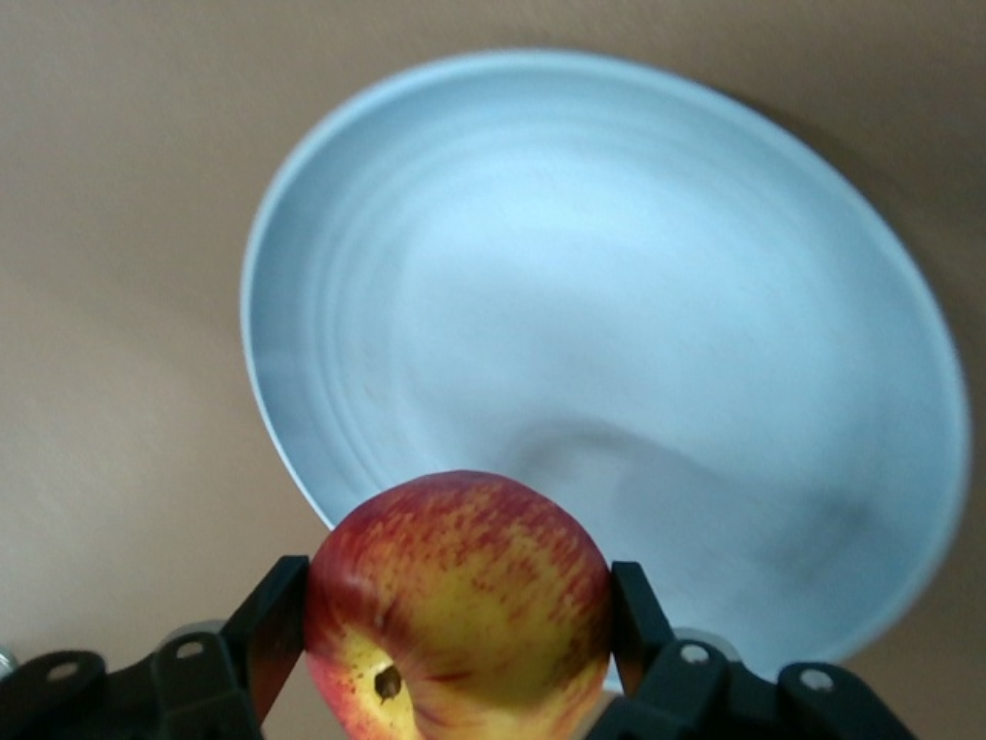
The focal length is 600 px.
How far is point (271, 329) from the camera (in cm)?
19.3
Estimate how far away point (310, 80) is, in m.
0.170
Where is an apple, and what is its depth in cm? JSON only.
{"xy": [456, 597], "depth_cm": 11.8}
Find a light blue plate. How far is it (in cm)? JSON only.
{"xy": [560, 270], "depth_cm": 16.1}
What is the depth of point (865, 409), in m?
0.137
